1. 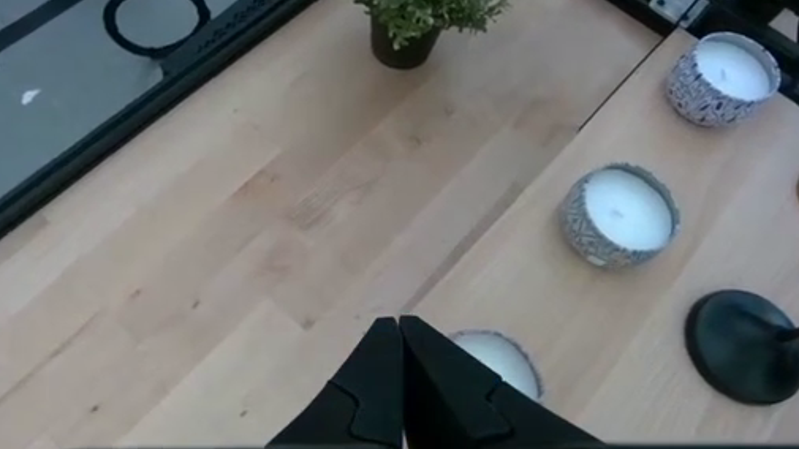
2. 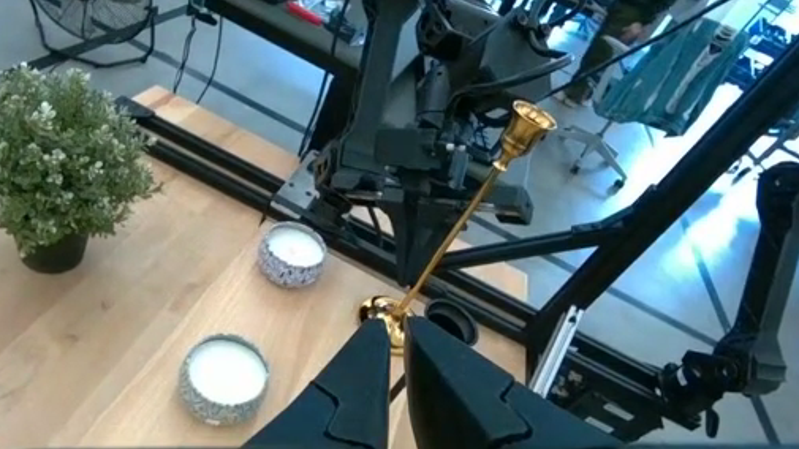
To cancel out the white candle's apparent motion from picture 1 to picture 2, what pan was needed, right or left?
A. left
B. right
A
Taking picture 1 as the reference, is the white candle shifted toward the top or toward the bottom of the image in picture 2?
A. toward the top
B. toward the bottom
B
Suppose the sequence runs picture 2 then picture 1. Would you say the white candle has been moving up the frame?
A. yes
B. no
A
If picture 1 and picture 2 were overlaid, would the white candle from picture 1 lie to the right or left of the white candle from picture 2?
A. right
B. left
A
